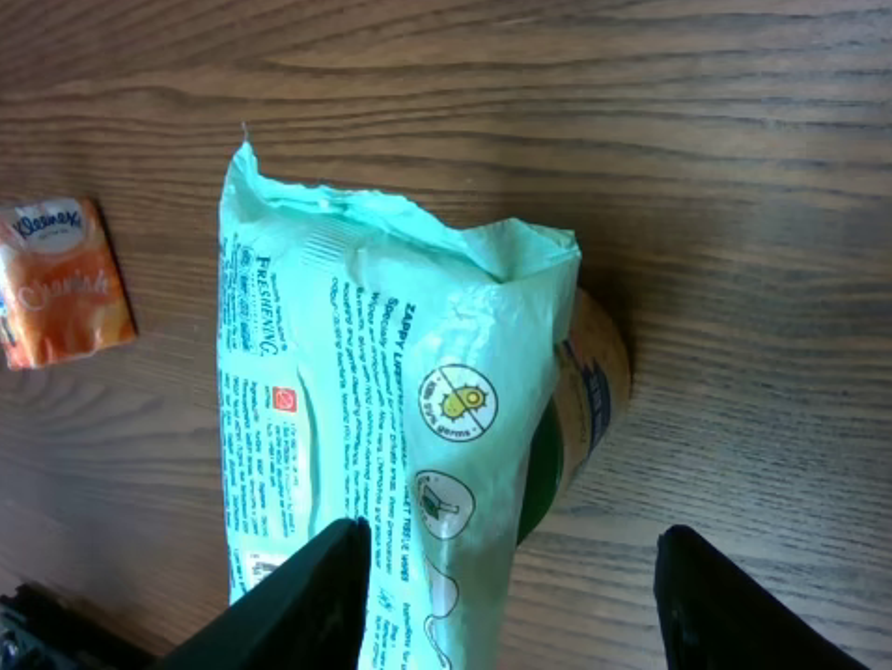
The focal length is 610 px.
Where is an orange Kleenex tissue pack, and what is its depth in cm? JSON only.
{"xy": [40, 251], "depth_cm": 28.3}
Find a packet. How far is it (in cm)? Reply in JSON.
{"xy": [396, 316], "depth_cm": 9.8}
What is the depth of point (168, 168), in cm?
27.8
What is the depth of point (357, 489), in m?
0.113
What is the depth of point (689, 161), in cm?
17.4
